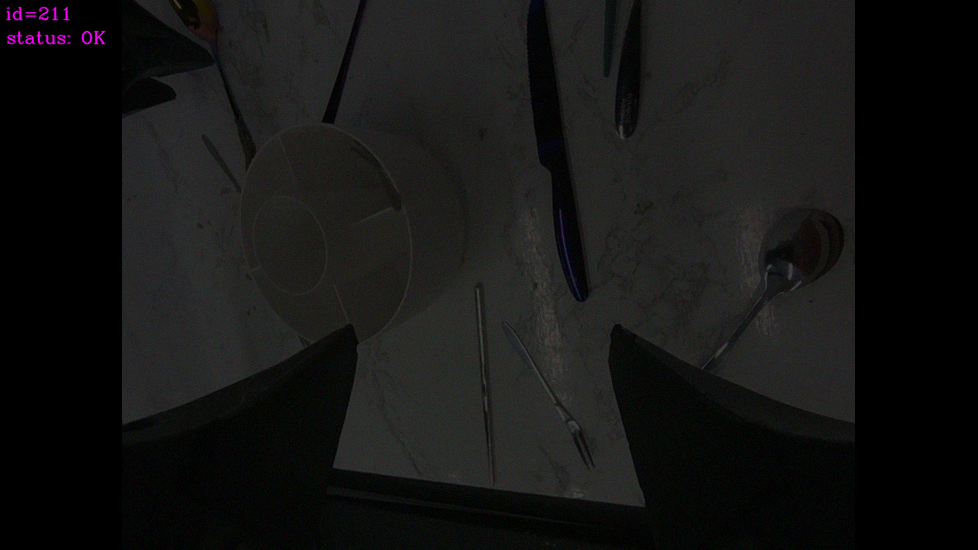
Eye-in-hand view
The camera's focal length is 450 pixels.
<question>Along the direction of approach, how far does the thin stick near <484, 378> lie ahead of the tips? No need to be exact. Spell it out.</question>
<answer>ten centimetres</answer>
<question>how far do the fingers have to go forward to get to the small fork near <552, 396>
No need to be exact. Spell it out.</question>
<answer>eight centimetres</answer>
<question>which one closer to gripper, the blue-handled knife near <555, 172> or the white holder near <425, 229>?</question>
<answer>the white holder</answer>
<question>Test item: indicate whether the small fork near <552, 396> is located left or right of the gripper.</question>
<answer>right</answer>
